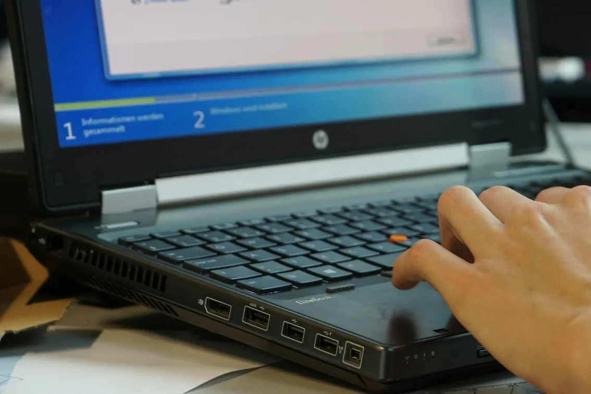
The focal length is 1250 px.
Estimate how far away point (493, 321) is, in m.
0.505
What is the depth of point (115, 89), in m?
0.674
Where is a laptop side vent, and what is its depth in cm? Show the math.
Position in the image: (117, 266)
Edge pixels: (69, 248), (167, 284)
Apparent size = sqrt((167 - 69)**2 + (284 - 248)**2) = 104 px
True size ~ 5.0 cm
Depth = focal length * true size / apparent size = 1250 * 5.0 / 104 = 60.1 cm
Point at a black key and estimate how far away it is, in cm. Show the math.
Position in the image: (214, 263)
Edge pixels: (182, 266), (249, 261)
Apparent size = sqrt((249 - 182)**2 + (266 - 261)**2) = 67 px
True size ~ 3.1 cm
Depth = focal length * true size / apparent size = 1250 * 3.1 / 67 = 57.8 cm
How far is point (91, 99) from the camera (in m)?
0.665
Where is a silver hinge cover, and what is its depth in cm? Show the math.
Position in the image: (130, 200)
Edge pixels: (102, 203), (158, 195)
Apparent size = sqrt((158 - 102)**2 + (203 - 195)**2) = 57 px
True size ~ 3.0 cm
Depth = focal length * true size / apparent size = 1250 * 3.0 / 57 = 65.8 cm
